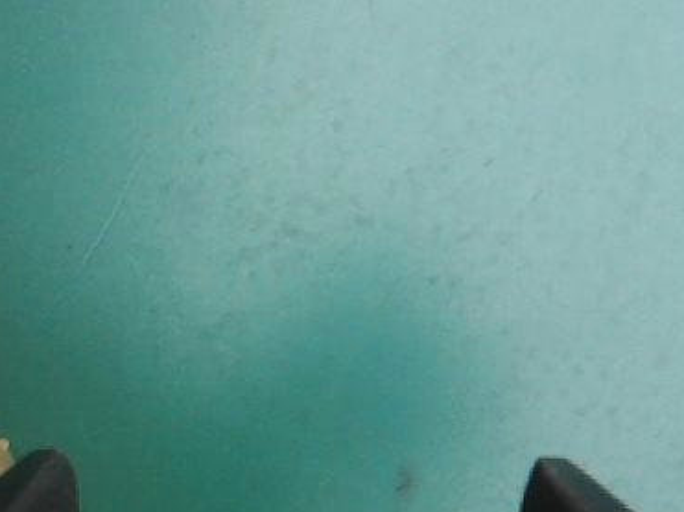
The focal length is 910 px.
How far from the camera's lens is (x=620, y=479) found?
259mm

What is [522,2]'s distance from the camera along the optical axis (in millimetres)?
265

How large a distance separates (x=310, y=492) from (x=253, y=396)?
3.2cm

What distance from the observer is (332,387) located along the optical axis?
0.261 meters

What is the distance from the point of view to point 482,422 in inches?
10.24

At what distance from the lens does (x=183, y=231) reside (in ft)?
0.865

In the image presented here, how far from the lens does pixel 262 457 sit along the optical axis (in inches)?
10.27

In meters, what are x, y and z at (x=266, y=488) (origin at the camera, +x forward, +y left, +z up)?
(0.261, 0.022, -0.067)

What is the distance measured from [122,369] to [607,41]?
16.7 cm

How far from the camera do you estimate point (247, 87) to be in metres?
0.265

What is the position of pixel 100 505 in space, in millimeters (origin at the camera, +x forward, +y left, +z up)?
(262, 71, -73)

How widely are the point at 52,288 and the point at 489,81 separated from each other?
0.140m

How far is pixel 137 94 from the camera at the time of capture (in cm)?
26.5

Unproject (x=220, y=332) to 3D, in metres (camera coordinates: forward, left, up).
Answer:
(0.262, 0.035, -0.022)

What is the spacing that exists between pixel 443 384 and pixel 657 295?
0.064 metres

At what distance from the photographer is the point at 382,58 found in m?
0.264

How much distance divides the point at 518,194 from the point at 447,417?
6.7 centimetres

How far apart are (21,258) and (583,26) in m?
0.175
